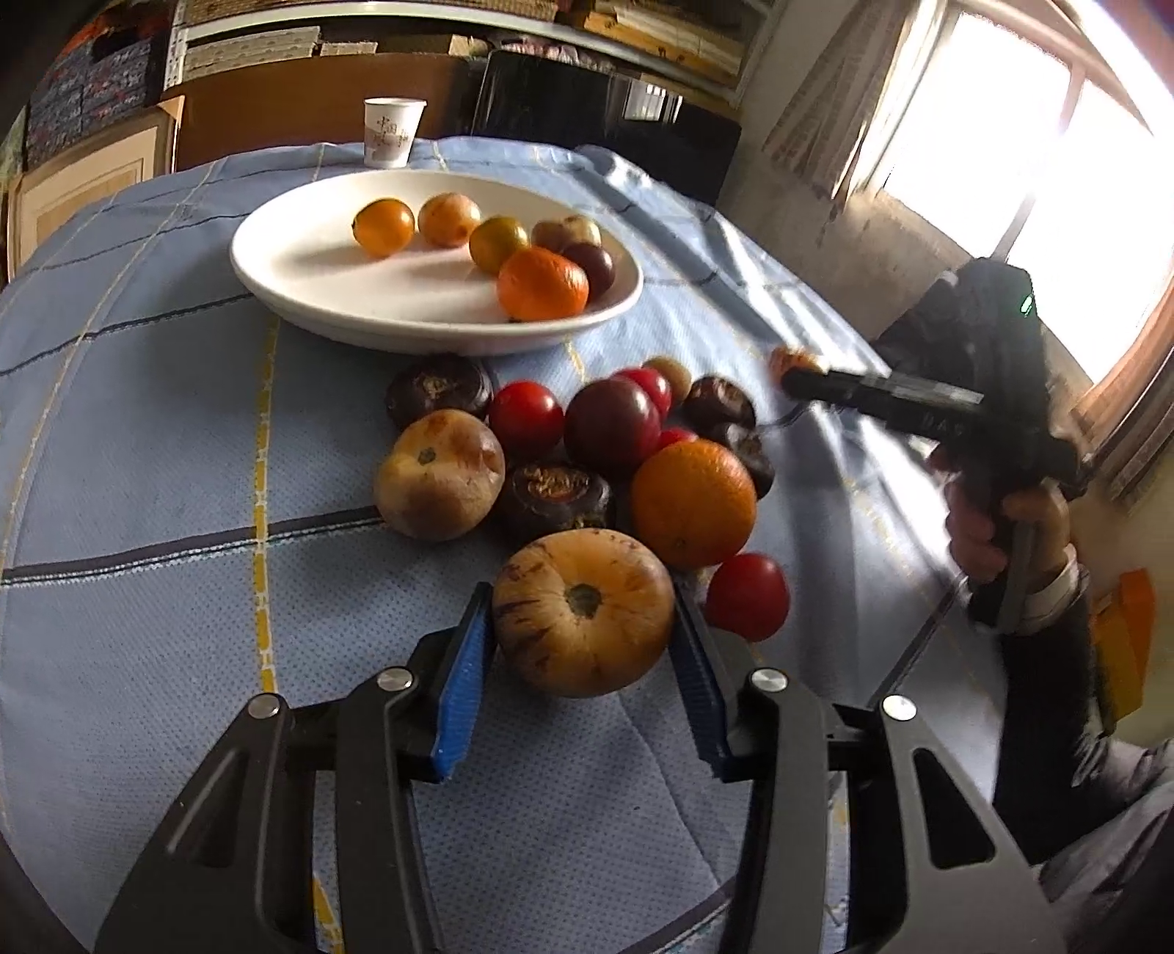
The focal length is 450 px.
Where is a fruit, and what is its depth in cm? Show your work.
Pixel: (585, 610)
Edge pixels: (493, 622), (674, 602)
Size in the image = √((674 − 493)² + (622 − 602)²) = 182 px
Actual size ≈ 4.5 cm
Distance from the camera = focal length × actual size ÷ size in the image = 450 × 4.5 ÷ 182 = 11.1 cm
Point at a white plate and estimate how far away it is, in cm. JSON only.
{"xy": [422, 299], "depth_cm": 22.4}
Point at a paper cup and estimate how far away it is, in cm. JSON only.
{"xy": [389, 117], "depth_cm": 33.8}
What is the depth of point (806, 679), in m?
0.14
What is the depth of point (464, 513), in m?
0.13
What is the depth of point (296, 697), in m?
0.10
